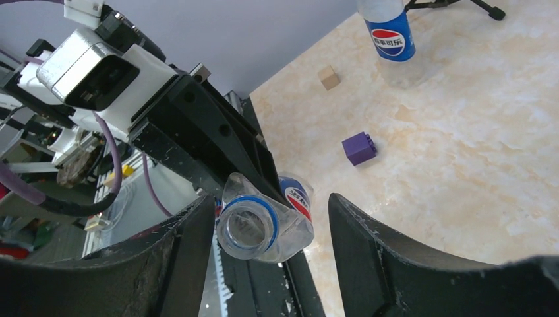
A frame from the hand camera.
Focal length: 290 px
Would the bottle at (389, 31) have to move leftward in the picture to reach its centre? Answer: Yes
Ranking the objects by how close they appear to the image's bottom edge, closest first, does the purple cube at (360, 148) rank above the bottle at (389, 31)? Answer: Yes
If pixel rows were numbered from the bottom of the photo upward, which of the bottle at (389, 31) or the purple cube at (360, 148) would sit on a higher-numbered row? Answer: The bottle
